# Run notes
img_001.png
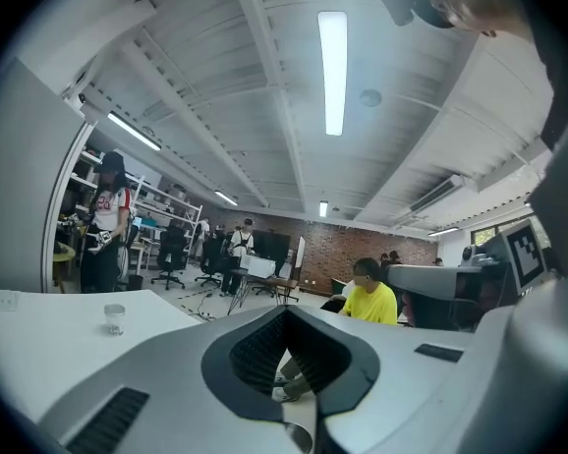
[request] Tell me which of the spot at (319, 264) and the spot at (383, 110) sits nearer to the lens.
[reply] The spot at (383, 110) is nearer.
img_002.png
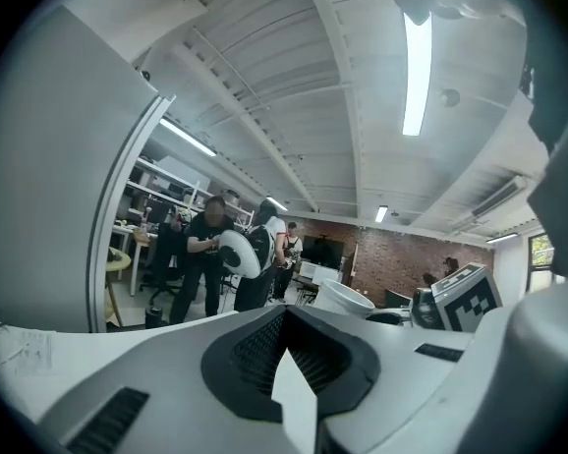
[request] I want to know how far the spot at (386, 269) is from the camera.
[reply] Close to 3.96 m.
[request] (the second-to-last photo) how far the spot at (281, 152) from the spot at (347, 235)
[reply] Approximately 3.57 m.
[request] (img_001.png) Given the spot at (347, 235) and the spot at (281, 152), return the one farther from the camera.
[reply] It's the spot at (347, 235).
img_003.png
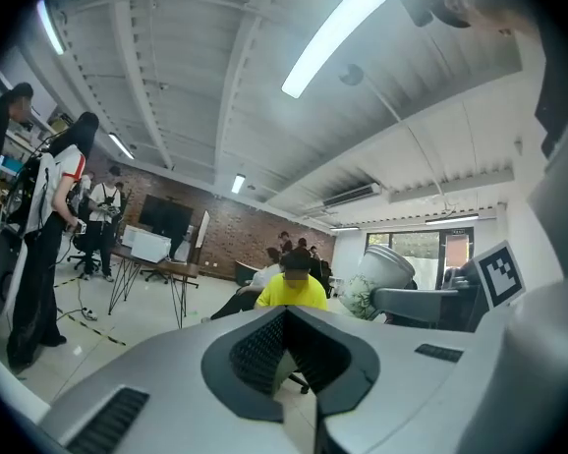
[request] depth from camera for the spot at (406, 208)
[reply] I'd estimate 3.27 m.
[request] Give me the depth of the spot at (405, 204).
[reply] 3.11 m, roughly.
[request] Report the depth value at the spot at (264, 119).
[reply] I'd estimate 1.86 m.
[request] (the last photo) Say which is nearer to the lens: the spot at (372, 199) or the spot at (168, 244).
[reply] I'd say the spot at (168, 244).
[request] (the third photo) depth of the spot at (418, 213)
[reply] Depth: 3.28 m.
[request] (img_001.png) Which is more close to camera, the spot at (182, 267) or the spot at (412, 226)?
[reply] The spot at (182, 267) is closest.
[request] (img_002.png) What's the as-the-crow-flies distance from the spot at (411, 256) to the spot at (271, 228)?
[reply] About 4.74 m, straight-line.
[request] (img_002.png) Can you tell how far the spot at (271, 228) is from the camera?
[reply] It's 1.33 m away.
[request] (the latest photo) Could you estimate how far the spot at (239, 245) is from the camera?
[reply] Its depth is about 4.54 m.
